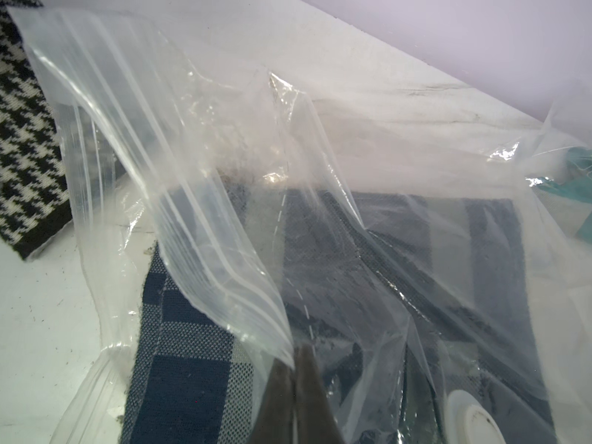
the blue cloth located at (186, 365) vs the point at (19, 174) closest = blue cloth located at (186, 365)
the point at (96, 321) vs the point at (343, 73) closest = point at (96, 321)
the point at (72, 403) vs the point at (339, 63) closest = point at (72, 403)
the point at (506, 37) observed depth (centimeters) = 36
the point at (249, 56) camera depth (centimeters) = 38
